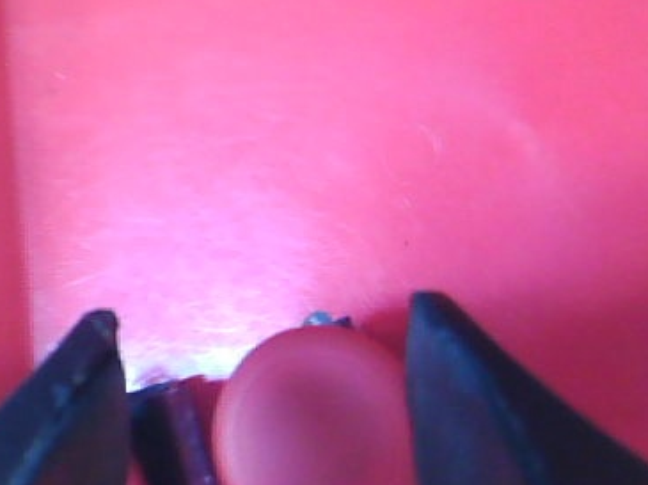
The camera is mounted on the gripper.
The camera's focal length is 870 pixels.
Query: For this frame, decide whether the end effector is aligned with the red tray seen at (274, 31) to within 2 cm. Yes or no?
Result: Yes
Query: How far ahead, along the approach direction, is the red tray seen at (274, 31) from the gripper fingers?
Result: Approx. 151 mm
